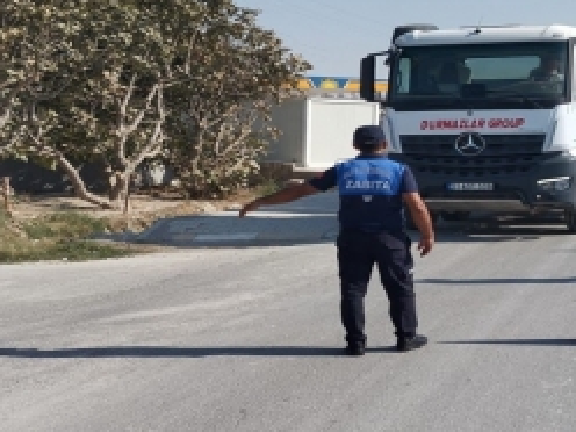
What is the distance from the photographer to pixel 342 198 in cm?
801

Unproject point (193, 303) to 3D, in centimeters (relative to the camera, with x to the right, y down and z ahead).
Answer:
(-88, 82, 1102)

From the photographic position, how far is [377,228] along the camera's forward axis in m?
7.96

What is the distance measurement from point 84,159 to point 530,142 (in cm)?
1199

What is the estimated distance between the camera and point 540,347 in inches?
324

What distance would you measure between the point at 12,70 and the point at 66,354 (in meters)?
12.2

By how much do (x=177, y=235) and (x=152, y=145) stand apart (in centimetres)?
646

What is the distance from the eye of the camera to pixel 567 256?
1387 cm

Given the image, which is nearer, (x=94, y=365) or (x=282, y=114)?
(x=94, y=365)

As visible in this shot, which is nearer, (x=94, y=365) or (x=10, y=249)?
(x=94, y=365)

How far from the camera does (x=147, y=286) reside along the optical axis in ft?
40.6

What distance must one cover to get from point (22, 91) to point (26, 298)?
32.9 feet

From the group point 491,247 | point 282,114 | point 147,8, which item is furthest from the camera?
point 282,114

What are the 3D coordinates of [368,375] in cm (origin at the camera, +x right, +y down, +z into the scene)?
(52, 103, 747)

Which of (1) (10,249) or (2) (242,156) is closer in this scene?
(1) (10,249)

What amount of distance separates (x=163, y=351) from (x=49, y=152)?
14090 millimetres

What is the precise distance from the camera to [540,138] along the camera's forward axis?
49.7 feet

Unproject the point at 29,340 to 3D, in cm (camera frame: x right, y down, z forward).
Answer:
(-200, 97, 922)

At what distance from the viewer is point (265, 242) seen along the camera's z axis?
56.1ft

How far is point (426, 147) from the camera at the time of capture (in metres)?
15.6

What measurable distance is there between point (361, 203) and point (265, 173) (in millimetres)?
23212

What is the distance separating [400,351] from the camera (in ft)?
26.9

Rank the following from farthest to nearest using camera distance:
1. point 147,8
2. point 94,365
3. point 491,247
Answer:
1. point 147,8
2. point 491,247
3. point 94,365
